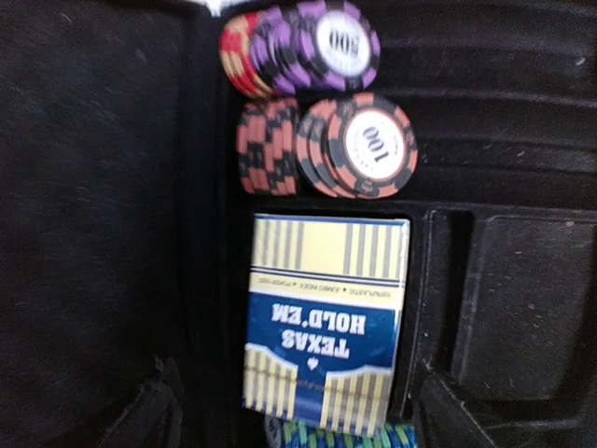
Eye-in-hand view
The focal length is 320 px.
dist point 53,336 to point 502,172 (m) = 0.19
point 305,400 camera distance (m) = 0.12
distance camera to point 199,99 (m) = 0.13
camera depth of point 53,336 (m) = 0.10
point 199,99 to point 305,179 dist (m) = 0.06
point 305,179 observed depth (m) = 0.12
